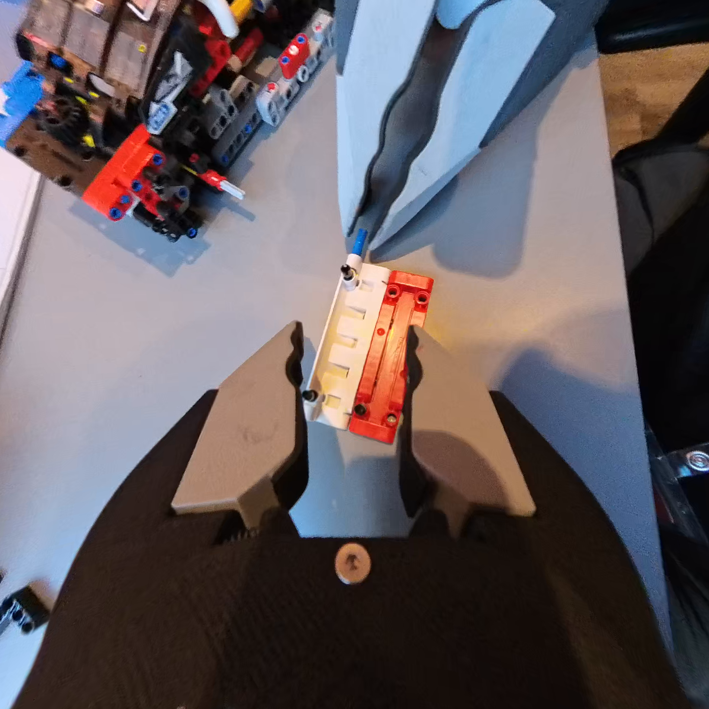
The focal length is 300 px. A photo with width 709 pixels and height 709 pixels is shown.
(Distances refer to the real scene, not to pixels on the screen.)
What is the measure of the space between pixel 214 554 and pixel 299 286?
14.3cm

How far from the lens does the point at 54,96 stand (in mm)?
140

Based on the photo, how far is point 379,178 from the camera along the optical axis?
0.587 ft

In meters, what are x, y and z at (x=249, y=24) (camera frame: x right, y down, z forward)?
(-0.066, -0.207, 0.189)

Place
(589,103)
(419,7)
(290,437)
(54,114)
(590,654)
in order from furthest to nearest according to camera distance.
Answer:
(589,103), (54,114), (419,7), (290,437), (590,654)

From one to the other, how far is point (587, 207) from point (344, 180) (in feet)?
0.445

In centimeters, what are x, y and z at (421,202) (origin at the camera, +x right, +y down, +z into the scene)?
(3.2, -7.3, 14.5)

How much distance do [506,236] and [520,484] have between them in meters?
0.146

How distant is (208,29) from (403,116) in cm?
10.9

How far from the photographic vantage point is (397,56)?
0.111 meters

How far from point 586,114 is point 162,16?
8.62 inches

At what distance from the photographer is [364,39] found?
10.9 cm

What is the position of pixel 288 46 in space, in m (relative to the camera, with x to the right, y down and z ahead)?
(-0.038, -0.180, 0.175)

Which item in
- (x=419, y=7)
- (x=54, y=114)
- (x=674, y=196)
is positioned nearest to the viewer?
(x=419, y=7)

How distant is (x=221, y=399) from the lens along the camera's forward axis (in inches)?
3.50

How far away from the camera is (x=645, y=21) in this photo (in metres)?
0.200

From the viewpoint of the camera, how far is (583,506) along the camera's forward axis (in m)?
0.062

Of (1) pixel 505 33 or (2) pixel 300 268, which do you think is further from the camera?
(2) pixel 300 268

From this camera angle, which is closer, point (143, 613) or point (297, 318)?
point (143, 613)

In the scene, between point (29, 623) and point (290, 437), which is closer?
point (290, 437)

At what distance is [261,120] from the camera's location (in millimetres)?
192

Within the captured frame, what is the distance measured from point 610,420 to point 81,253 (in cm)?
31.6

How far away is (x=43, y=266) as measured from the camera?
0.190 metres
